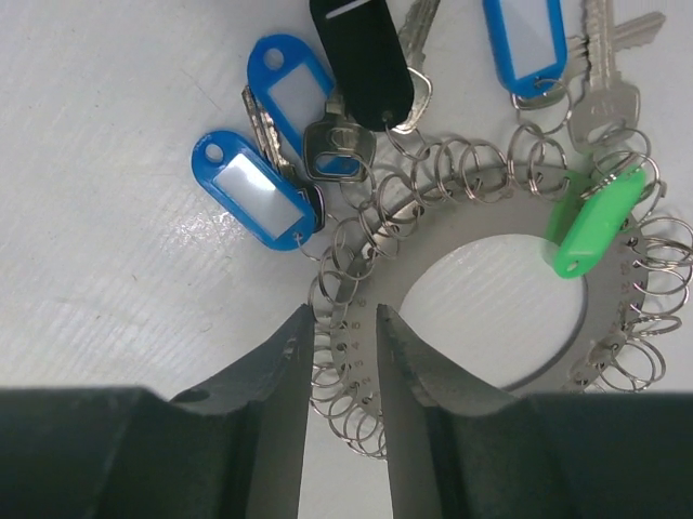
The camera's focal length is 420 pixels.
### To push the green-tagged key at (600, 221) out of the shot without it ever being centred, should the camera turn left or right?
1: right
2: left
2

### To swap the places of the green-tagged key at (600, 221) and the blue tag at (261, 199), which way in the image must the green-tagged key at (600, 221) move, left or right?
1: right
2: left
2

